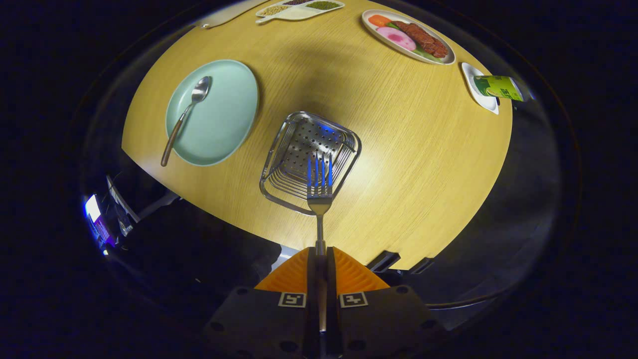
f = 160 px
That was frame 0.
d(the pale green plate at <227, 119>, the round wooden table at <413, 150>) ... 32 cm.
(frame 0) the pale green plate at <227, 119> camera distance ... 21 cm.
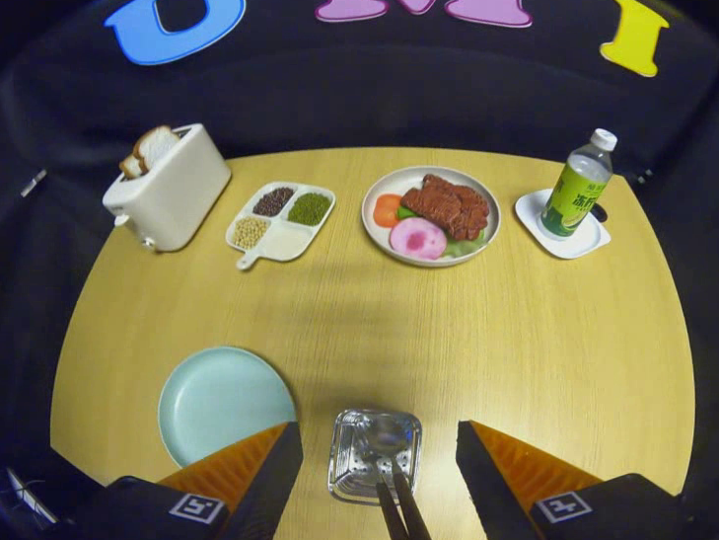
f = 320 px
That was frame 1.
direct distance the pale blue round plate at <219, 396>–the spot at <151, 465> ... 20 cm.
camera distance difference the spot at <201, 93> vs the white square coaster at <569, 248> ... 9 cm.
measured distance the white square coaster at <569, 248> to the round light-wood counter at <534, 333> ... 17 cm.
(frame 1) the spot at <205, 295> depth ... 45 cm.
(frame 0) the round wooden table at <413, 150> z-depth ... 23 cm.
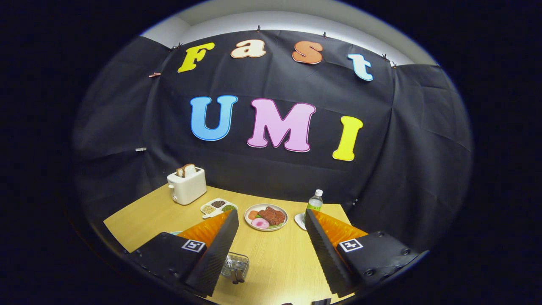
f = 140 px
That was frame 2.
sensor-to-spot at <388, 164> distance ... 66 cm.
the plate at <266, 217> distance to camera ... 54 cm.
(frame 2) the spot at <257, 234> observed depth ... 46 cm.
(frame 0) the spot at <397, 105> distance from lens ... 20 cm.
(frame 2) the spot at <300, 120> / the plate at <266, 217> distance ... 58 cm.
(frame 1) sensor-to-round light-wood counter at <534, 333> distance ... 34 cm.
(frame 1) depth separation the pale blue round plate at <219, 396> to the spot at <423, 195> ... 10 cm.
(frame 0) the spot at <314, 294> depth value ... 7 cm.
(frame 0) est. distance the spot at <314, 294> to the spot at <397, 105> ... 27 cm.
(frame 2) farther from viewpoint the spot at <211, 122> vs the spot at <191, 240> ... The spot at <211, 122>.
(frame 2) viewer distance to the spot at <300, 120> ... 70 cm.
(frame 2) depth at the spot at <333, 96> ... 66 cm.
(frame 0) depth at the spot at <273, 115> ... 22 cm.
